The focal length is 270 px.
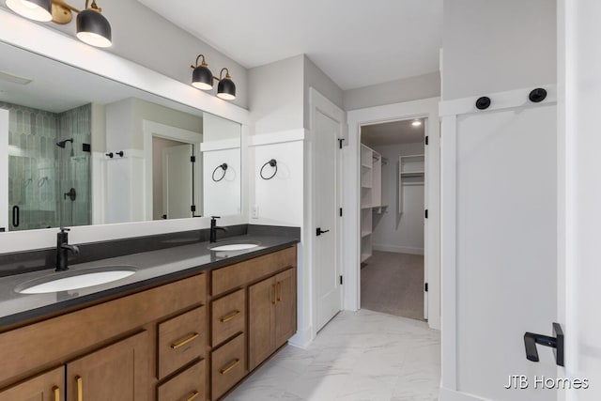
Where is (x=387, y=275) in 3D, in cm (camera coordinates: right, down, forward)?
(138, 119, 432)

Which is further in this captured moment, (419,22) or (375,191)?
(375,191)

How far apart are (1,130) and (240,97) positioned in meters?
1.62

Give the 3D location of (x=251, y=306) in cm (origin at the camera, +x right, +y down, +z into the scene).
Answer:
(-32, 69, 178)

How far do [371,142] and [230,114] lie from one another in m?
3.91

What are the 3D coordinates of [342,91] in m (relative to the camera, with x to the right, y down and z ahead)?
(0.47, -1.23, 3.08)

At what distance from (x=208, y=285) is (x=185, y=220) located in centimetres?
75

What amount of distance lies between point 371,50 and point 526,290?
2027 millimetres

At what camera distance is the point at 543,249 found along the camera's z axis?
1.39 metres

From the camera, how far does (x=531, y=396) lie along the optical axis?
1.43 m

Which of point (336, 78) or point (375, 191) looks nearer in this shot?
point (336, 78)

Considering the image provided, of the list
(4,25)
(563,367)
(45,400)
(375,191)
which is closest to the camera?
(563,367)

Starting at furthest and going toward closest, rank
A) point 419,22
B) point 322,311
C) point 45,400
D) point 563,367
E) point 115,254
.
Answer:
1. point 322,311
2. point 419,22
3. point 115,254
4. point 45,400
5. point 563,367

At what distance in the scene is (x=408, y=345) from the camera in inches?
92.0

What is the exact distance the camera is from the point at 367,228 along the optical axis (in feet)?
16.5

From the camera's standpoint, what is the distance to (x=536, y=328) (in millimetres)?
1409

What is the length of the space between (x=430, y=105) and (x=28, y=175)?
302 centimetres

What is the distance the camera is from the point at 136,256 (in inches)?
62.5

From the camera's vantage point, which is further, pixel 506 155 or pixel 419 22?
pixel 419 22

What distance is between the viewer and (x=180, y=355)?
1314mm

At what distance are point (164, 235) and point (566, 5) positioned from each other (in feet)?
6.74

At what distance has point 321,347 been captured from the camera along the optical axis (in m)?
2.32

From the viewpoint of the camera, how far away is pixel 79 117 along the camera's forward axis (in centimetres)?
152
